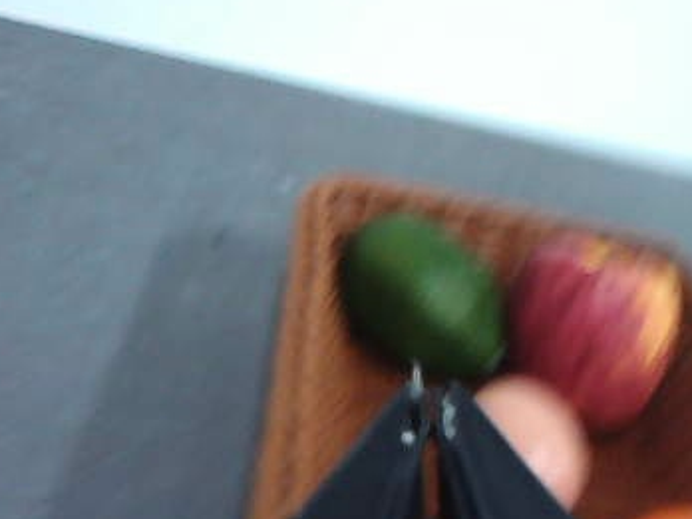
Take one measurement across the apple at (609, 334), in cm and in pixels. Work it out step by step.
Physical size ≈ 7.1 cm
Edges: (515, 284), (669, 367)
Size in pixels = √((669 − 515)² + (367 − 284)²) = 175 px
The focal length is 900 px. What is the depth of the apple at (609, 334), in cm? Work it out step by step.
Depth = focal length × physical size ÷ size in pixels = 900 × 7.1 ÷ 175 = 36.5 cm
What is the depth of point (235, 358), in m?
0.382
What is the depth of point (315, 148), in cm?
61.9
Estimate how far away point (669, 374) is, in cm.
40.3
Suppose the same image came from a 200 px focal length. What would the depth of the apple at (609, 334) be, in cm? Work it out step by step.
Depth = focal length × physical size ÷ size in pixels = 200 × 7.1 ÷ 175 = 8.1 cm
